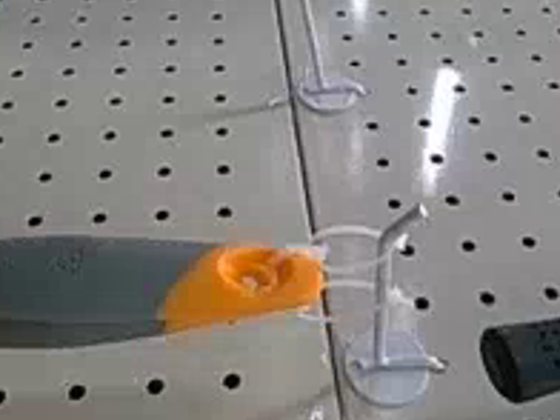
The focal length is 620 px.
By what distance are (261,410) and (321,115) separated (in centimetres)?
17.2

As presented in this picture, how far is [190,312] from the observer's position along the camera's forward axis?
157 mm

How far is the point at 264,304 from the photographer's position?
0.15 metres

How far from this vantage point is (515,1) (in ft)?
1.41

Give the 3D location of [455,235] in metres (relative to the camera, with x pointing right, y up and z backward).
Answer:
(0.082, -0.012, -0.289)

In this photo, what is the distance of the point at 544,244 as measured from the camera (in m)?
0.29

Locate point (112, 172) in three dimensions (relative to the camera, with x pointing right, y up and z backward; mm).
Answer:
(-83, 18, -312)

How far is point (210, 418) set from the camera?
0.23 m

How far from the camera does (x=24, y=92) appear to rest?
34.8cm

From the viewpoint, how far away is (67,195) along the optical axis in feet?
0.99

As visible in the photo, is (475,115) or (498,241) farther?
(475,115)

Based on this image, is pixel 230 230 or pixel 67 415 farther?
pixel 230 230

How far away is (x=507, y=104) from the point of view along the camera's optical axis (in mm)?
354

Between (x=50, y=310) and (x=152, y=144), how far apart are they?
180mm

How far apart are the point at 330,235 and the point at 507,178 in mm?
101

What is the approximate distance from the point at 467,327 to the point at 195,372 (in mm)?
113

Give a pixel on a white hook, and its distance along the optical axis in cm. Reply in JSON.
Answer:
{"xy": [381, 298], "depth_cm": 19.9}

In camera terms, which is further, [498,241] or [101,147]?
[101,147]
